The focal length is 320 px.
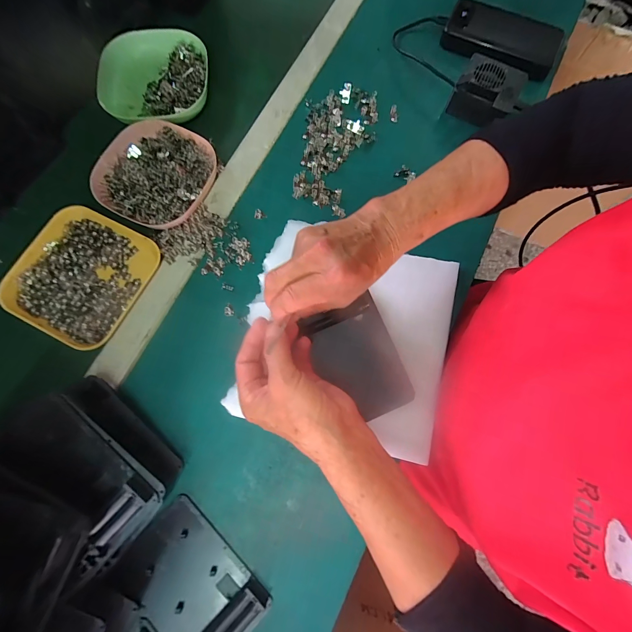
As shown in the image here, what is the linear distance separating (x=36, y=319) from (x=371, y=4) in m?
0.634

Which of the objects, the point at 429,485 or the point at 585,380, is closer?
the point at 585,380

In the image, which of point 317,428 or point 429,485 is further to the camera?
point 429,485

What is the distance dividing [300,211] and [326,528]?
0.352 metres

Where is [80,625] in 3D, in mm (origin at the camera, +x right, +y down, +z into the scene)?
(-195, 255, 261)

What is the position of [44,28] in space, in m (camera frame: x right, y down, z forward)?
(-0.310, -0.328, 0.361)

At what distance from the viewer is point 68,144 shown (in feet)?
1.383

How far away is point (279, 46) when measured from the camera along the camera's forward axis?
54.6 centimetres

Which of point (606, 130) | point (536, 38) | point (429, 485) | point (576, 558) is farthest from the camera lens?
point (536, 38)

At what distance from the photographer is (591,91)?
26.4cm

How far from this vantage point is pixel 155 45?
440 mm

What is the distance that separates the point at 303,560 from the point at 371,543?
11.8 centimetres

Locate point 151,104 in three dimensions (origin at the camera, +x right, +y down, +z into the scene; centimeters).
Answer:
(-22.0, -28.3, 42.2)

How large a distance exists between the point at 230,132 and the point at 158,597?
1.811 feet

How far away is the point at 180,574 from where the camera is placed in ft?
0.980

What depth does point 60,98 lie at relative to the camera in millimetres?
400

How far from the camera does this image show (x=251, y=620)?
0.924ft

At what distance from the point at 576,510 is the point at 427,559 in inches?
3.95

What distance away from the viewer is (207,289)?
0.370 meters

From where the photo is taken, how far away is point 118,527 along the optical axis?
261mm

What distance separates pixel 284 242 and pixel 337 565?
13.38 inches

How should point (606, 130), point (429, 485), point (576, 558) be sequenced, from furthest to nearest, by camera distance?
point (429, 485) → point (606, 130) → point (576, 558)

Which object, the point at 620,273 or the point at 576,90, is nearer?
the point at 620,273
